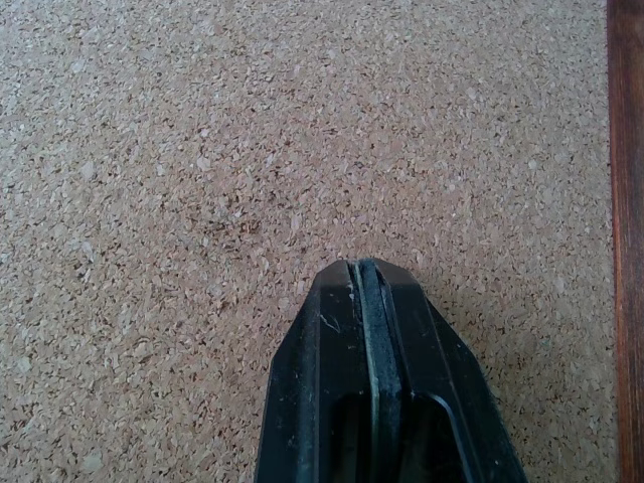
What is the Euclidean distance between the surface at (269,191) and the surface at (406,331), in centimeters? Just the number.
6.3

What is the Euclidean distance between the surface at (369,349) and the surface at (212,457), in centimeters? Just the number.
5.2

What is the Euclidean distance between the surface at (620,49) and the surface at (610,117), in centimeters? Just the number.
2.9

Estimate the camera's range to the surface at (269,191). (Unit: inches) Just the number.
4.5

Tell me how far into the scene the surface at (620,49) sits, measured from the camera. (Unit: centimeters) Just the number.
13.7

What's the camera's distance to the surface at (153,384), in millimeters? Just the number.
96

